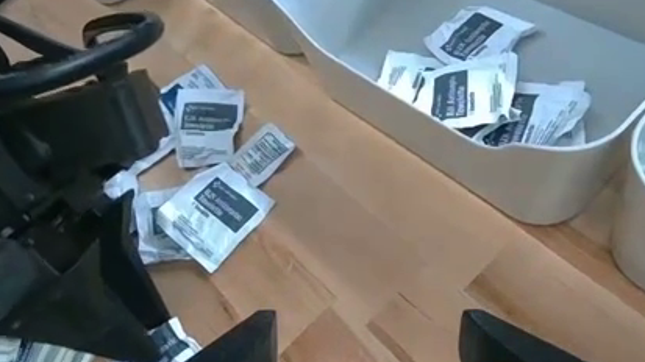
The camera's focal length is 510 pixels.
Do you know how wide the white sachet at (216, 209) is, in mm? Answer in a sentence.
Answer: It's about 55 millimeters across.
